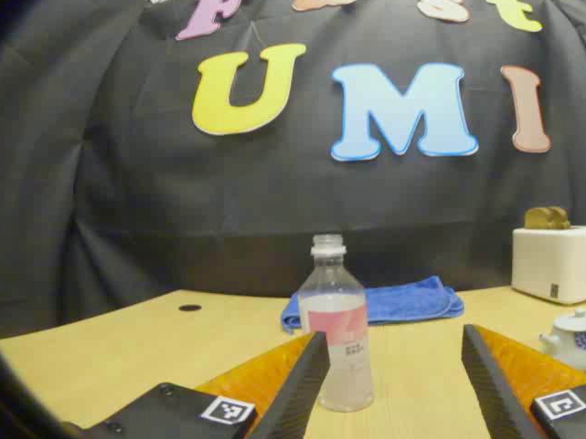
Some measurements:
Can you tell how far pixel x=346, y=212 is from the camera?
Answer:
70.4 cm.
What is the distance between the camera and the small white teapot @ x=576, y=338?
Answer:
17.0 cm.
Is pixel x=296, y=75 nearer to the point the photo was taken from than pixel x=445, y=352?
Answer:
Nope.
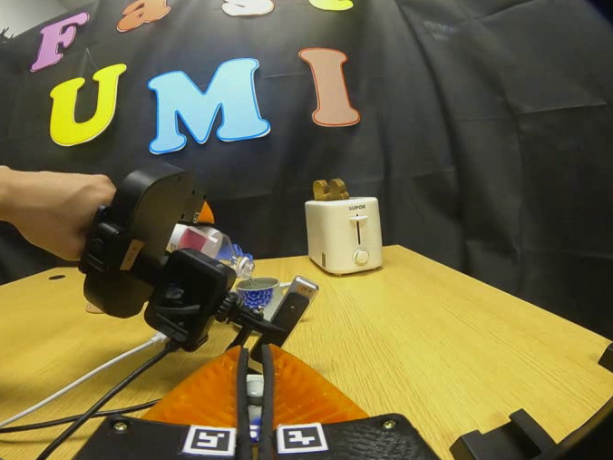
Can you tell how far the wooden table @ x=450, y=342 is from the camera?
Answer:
27.2 cm.
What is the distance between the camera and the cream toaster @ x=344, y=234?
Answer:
56.4 cm.
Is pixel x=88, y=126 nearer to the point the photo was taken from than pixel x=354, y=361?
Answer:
Nope.
